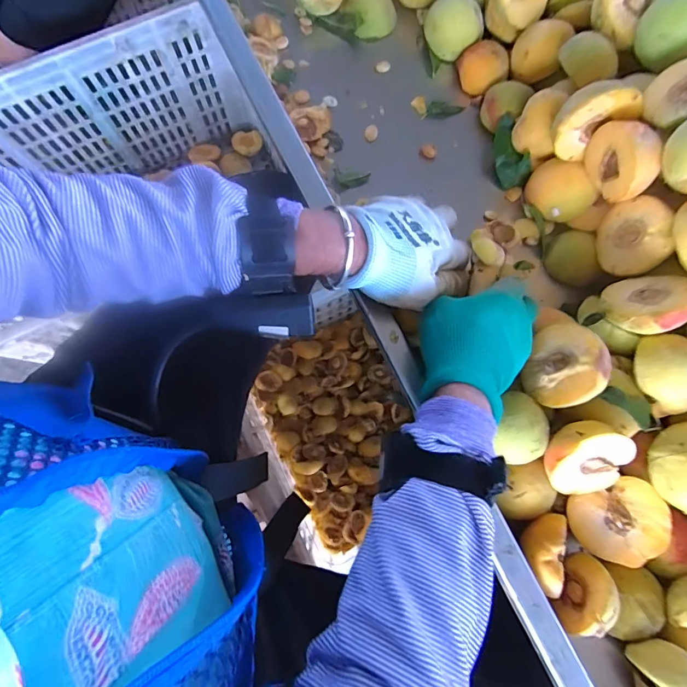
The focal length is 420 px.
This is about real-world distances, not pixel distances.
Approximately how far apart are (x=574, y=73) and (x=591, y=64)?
0.044 ft

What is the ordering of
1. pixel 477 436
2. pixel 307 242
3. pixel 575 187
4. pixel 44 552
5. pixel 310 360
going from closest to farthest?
pixel 44 552 < pixel 477 436 < pixel 307 242 < pixel 575 187 < pixel 310 360

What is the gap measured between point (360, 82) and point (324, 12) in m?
0.079

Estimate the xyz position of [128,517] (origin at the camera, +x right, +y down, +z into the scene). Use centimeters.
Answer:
(-10.8, 8.8, 21.1)

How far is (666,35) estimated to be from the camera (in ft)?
1.141

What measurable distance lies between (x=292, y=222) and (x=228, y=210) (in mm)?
41

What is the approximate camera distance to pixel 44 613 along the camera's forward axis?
165 mm

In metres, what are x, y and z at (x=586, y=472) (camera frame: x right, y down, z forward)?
(0.184, 0.098, 0.319)

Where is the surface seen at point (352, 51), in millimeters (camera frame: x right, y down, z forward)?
(10, -318, 457)

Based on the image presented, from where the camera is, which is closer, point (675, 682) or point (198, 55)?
point (675, 682)

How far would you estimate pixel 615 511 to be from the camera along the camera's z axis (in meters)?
0.331

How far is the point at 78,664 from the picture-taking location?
164 millimetres

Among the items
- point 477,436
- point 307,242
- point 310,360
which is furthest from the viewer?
point 310,360

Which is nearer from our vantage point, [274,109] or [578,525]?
[578,525]

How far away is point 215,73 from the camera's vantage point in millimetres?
704

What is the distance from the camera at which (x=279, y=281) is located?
294mm

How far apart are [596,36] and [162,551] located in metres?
0.523

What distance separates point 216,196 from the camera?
0.255m

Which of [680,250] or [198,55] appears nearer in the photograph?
[680,250]

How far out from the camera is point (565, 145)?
1.197ft

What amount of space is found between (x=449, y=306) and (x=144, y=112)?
0.676m

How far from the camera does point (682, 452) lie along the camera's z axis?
30.0cm

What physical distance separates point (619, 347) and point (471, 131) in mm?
263
